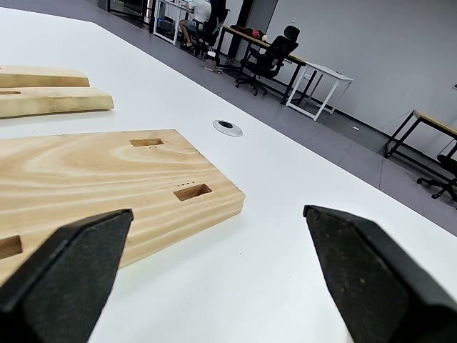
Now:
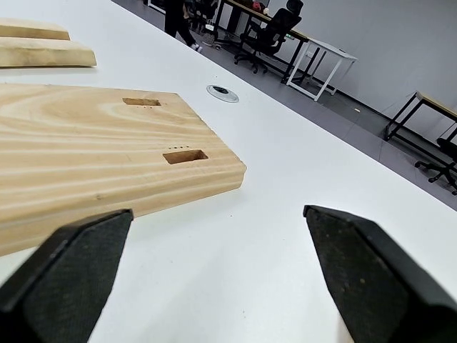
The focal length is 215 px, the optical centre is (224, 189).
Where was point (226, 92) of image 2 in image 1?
[231, 126]
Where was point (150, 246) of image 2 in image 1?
[167, 284]
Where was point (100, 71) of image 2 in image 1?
[116, 113]
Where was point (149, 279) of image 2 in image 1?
[168, 316]
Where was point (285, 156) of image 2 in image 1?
[286, 188]
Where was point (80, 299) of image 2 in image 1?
on the gripper
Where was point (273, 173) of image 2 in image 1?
[276, 206]
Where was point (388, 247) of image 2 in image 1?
on the gripper
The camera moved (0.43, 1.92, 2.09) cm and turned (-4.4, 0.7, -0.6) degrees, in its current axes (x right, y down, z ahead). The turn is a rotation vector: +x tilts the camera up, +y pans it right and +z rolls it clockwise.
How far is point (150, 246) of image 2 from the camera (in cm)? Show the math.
In image 1: (167, 284)
Lens distortion: small
Without the rotation = (167, 284) rotated by (4.4, -0.7, 0.6) degrees = (165, 265)
Parallax in y = 265 - 246 = 19 px
Pixels from centre = 265 - 189 = 76 px
Depth = (focal length * move down - pixels from centre * move ahead) / parallax = (215 * 1.92 - 76 * 2.09) / 19 = (412.8 - 158.84) / 19 = 253.96 / 19 = 13.4 cm
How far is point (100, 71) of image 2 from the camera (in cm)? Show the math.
In image 1: (116, 113)
Lens distortion: small
Without the rotation = (116, 113) rotated by (4.4, -0.7, 0.6) degrees = (110, 92)
Parallax in y = 92 - 71 = 21 px
Pixels from centre = 92 - 189 = -97 px
Depth = (focal length * move down - pixels from centre * move ahead) / parallax = (215 * 1.92 - (-97) * 2.09) / 21 = (412.8 - (-202.73)) / 21 = 615.53 / 21 = 29.3 cm
